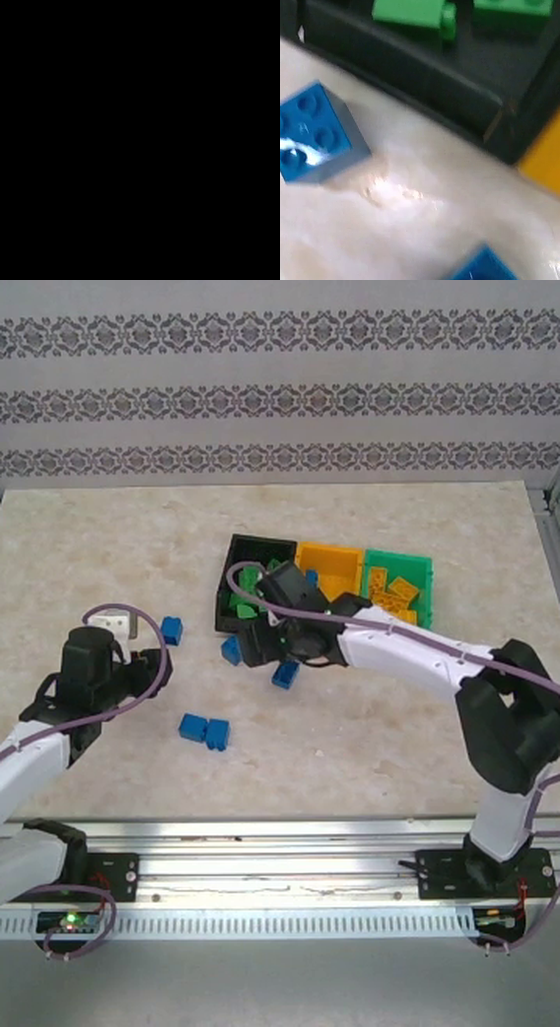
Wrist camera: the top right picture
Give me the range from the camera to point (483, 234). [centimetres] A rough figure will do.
18
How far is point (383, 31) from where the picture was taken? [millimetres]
151
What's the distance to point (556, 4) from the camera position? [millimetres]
188
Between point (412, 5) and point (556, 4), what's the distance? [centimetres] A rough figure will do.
7
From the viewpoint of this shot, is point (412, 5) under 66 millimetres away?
no
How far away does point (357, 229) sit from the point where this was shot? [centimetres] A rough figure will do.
19
